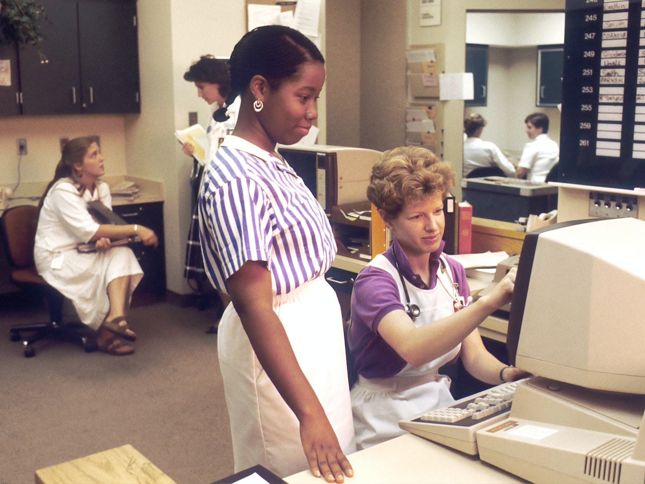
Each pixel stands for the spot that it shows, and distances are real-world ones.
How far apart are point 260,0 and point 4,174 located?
218cm

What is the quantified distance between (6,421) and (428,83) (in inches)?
160

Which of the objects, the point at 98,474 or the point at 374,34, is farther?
the point at 374,34

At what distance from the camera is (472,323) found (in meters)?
1.32

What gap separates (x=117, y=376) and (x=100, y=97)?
2.17 m

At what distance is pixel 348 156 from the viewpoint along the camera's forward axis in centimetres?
320

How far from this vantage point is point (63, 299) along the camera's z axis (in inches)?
173

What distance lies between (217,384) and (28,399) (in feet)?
2.96

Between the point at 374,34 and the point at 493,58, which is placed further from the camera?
the point at 493,58

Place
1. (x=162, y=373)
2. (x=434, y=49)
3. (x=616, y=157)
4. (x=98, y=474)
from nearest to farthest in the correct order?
(x=98, y=474) < (x=616, y=157) < (x=162, y=373) < (x=434, y=49)

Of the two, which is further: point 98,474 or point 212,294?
point 212,294

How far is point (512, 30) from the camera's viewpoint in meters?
8.89

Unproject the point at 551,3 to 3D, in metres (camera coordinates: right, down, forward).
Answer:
(1.88, -1.95, 5.77)

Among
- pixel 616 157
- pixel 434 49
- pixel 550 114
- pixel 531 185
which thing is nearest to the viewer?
pixel 616 157

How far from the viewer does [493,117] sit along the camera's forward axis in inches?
363

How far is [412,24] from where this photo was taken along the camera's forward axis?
19.3ft

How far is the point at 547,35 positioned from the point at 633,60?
7.10 m

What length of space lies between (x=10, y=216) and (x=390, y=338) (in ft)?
10.8

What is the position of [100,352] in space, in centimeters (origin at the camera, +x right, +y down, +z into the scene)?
(-129, 64, 415)

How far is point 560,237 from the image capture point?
1109mm

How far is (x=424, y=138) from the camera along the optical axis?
591 cm

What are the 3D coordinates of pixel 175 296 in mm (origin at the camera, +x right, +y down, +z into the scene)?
(-1055, 393, 5084)

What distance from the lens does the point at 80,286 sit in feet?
13.4
